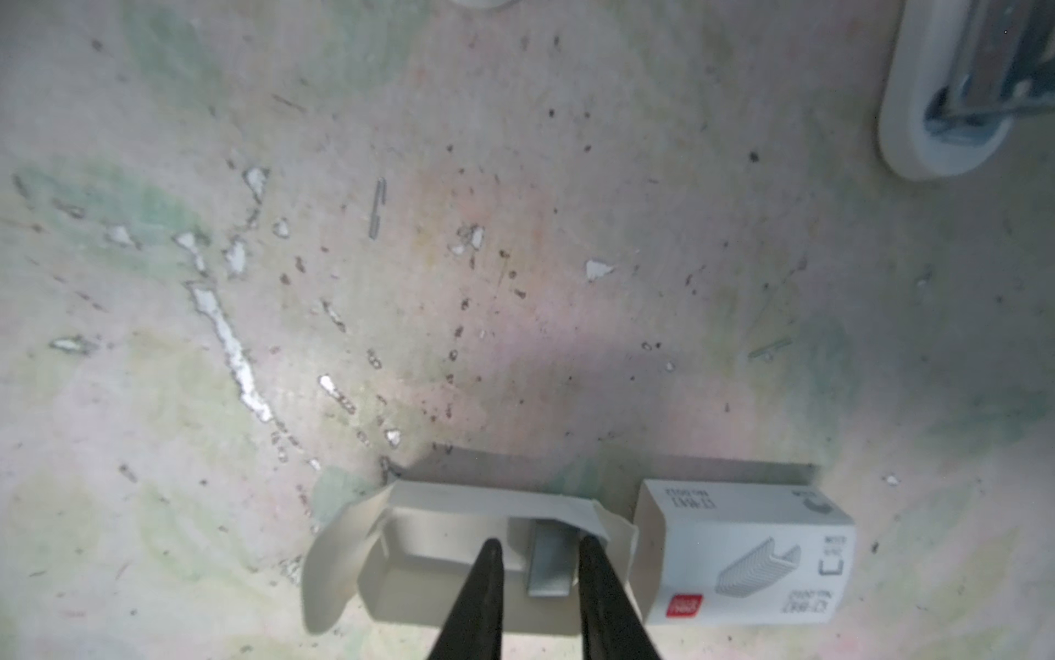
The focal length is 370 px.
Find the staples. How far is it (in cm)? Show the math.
Position in the image: (548, 562)
Edges: (548, 597), (558, 521)
Apparent size = sqrt((558 - 548)^2 + (597 - 521)^2) = 77 px
Physical size: about 2.0 cm
Depth = focal length * physical size / apparent size = 370 * 2.0 / 77 = 9.6 cm
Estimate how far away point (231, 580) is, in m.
0.10
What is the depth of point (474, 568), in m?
0.08
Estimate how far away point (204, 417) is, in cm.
8.8
